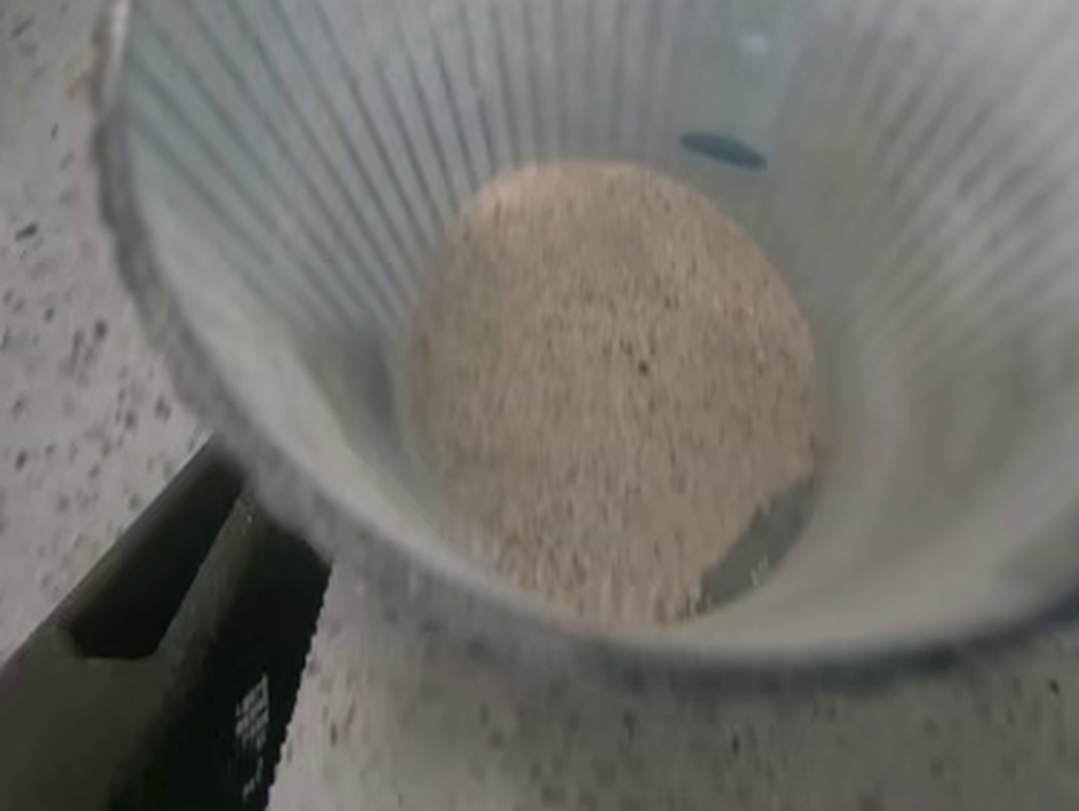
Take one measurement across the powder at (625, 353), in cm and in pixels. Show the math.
Physical size ≈ 7.7 cm
Edge pixels: (464, 538), (737, 225)
Size in the image = √((737 − 464)² + (538 − 225)²) = 415 px
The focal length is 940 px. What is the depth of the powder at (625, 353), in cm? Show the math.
Distance from the camera = focal length × physical size / size in the image = 940 × 7.7 / 415 = 17.4 cm
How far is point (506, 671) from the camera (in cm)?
15.3
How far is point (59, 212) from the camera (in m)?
0.17
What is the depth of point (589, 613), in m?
0.16
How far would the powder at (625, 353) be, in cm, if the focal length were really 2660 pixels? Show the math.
Distance from the camera = focal length × physical size / size in the image = 2660 × 7.7 / 415 = 49.4 cm
